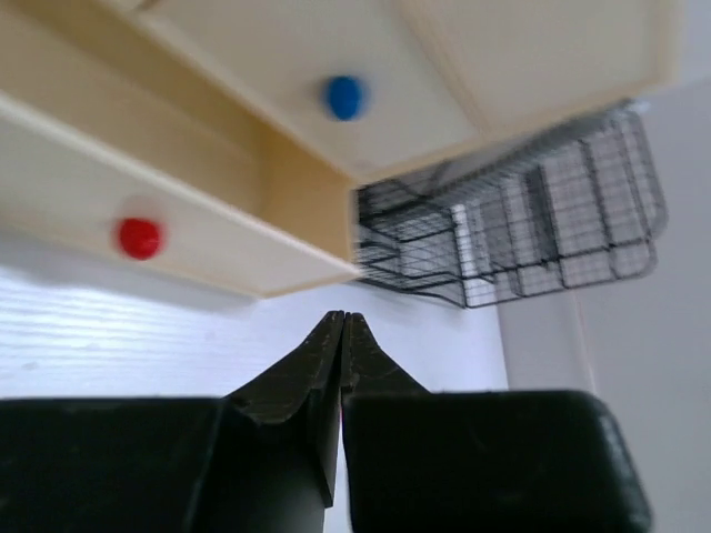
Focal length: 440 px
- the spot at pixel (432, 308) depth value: 55.3cm
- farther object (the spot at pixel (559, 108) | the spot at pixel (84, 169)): the spot at pixel (559, 108)
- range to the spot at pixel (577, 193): 79.8cm
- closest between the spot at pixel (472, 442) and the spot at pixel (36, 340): the spot at pixel (472, 442)
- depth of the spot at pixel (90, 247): 19.9cm
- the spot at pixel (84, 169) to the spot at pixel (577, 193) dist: 83.1cm
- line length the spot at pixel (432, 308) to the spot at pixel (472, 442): 52.9cm
